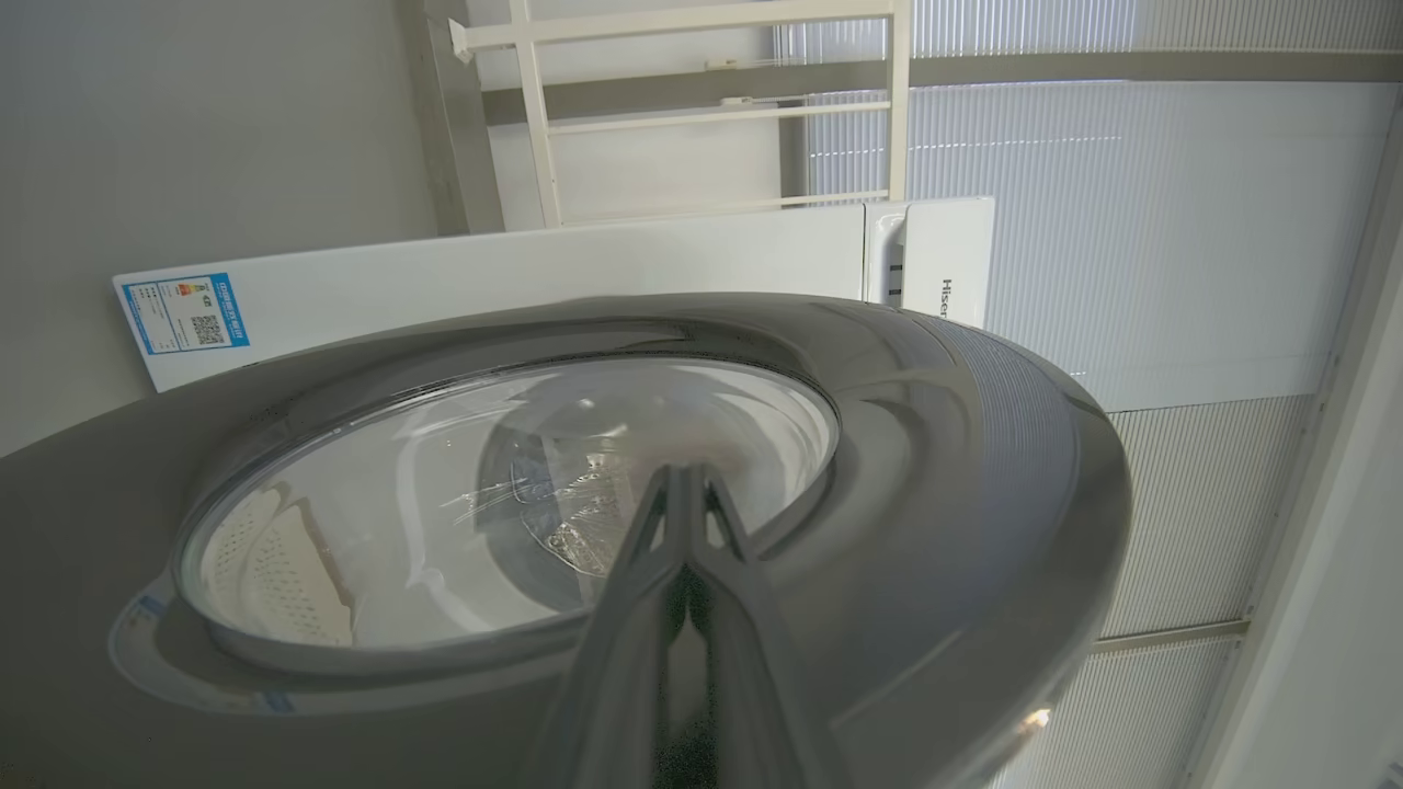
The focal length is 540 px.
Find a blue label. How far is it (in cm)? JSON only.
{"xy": [184, 312], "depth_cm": 47.7}
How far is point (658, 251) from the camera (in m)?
0.45
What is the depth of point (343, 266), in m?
0.46
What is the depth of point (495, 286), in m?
0.46
